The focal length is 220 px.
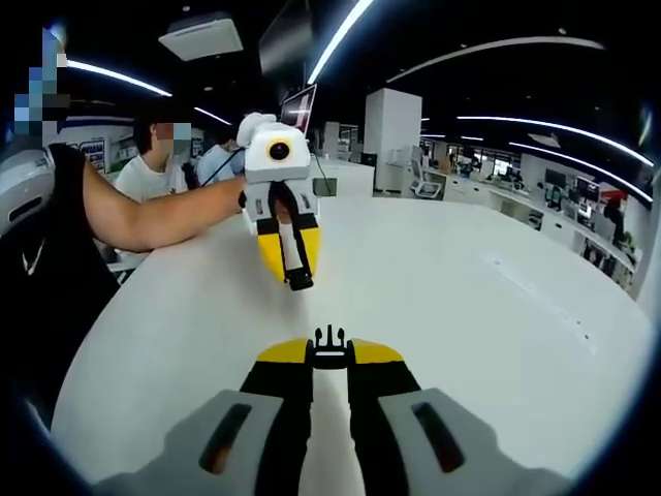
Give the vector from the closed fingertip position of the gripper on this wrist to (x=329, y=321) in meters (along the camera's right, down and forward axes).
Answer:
(-0.010, 0.014, 0.067)

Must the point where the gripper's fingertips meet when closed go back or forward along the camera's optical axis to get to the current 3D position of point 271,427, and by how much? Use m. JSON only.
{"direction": "back", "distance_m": 0.085}

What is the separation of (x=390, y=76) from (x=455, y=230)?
4.715 m

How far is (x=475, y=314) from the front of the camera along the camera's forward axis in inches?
7.65

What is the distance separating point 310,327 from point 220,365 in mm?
87

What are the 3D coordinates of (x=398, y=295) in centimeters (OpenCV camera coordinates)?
(7.9, 5.4, 23.4)

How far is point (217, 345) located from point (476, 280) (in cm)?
32.4

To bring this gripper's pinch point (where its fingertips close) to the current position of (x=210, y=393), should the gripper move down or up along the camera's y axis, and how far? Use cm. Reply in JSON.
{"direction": "down", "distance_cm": 4.8}

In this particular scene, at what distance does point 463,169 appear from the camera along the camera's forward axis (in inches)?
133.89

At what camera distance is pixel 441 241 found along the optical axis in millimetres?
386

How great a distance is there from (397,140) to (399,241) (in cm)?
488.6

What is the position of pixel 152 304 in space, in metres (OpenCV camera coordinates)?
(-0.203, 0.066, 0.185)

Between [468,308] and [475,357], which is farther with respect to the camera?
[468,308]

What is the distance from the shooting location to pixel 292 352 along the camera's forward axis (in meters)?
0.093

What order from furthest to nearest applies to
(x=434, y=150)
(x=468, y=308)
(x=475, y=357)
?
(x=434, y=150), (x=468, y=308), (x=475, y=357)

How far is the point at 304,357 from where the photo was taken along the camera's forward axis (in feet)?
0.294

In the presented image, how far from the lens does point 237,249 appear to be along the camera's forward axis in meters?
0.323

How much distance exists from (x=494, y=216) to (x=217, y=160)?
185.6 centimetres

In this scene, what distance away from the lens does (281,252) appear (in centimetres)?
19.5

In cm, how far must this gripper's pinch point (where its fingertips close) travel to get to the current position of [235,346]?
9.8

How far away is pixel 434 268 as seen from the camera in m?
0.290

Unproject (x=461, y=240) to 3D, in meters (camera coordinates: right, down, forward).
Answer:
(0.277, -0.015, 0.395)

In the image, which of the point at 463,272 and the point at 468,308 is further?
the point at 463,272

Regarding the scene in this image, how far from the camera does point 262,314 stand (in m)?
0.197

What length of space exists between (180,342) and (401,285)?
245 mm

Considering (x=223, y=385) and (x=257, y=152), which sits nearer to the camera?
(x=223, y=385)

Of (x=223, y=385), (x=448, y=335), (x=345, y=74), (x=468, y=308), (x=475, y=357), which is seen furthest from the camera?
(x=345, y=74)
